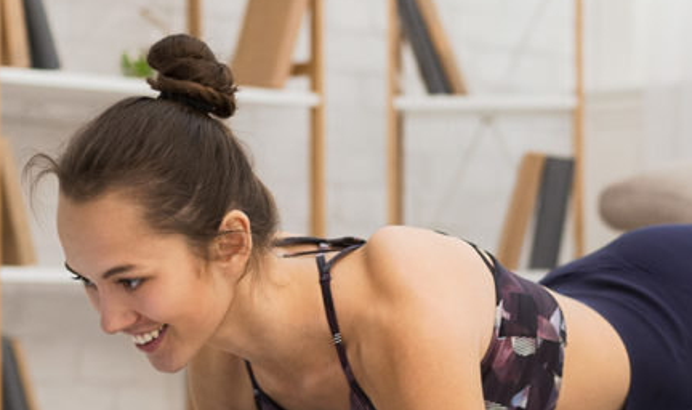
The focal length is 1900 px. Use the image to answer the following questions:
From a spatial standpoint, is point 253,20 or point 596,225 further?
point 596,225

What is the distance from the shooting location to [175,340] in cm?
161

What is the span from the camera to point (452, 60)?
158 inches

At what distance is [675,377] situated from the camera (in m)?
2.02

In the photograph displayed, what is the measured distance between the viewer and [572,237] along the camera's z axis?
415 cm

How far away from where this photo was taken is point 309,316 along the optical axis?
1.73 meters

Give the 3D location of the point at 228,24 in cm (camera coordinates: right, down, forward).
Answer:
(-25, -39, 413)

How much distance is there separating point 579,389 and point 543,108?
6.81 ft

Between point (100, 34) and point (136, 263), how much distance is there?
7.90 feet

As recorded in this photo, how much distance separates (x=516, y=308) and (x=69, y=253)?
18.2 inches

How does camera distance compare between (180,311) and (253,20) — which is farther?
(253,20)

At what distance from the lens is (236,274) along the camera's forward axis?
5.44 feet

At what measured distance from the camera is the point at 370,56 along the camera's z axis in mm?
4417

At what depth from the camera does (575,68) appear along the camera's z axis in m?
3.91

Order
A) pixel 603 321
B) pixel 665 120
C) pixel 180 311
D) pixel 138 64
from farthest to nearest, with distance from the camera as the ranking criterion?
pixel 665 120, pixel 138 64, pixel 603 321, pixel 180 311

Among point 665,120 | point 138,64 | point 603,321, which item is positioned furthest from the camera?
point 665,120

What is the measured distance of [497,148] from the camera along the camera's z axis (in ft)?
15.2

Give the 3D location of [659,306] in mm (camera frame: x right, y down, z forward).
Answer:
(341, 110, 2052)

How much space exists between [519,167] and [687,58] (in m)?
0.62

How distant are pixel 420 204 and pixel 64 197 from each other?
2971 millimetres

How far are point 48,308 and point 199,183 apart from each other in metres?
2.30

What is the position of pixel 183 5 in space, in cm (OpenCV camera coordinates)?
(-34, -42, 405)

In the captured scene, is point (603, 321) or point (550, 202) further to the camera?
point (550, 202)
